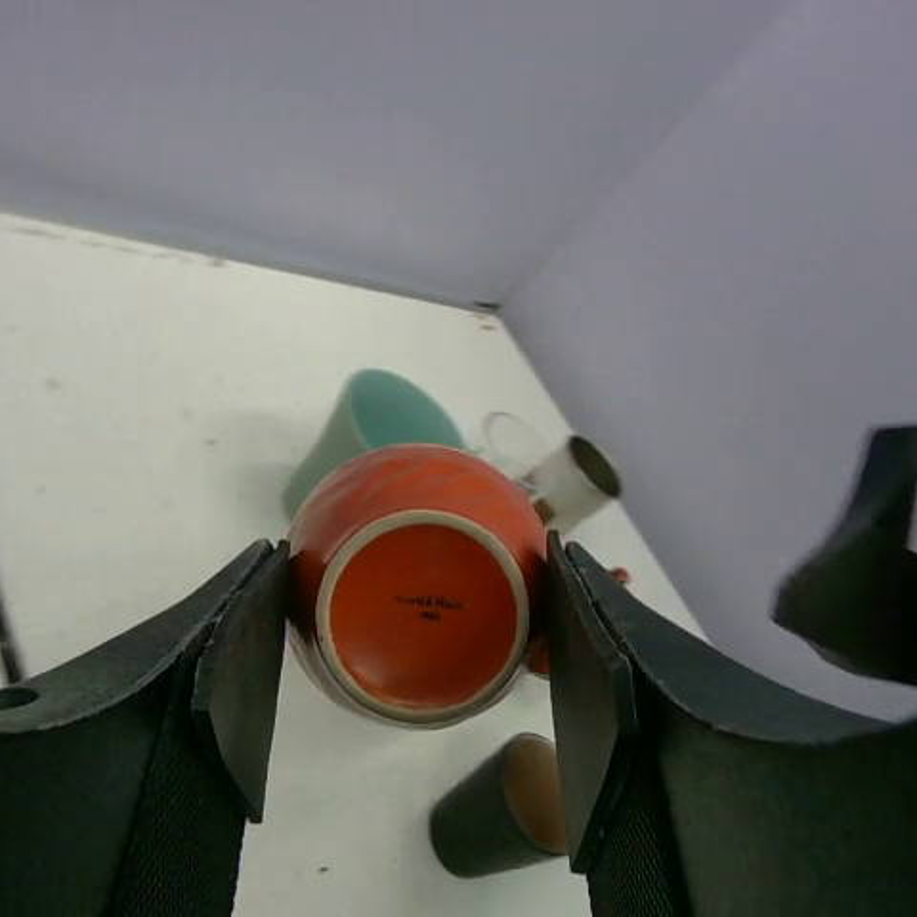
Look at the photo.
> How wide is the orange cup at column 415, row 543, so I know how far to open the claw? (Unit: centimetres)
About 4.3 cm.
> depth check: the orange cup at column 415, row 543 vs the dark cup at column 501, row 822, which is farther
Probably the dark cup.
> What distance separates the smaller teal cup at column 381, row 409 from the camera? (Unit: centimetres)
Looks like 53.9 cm.
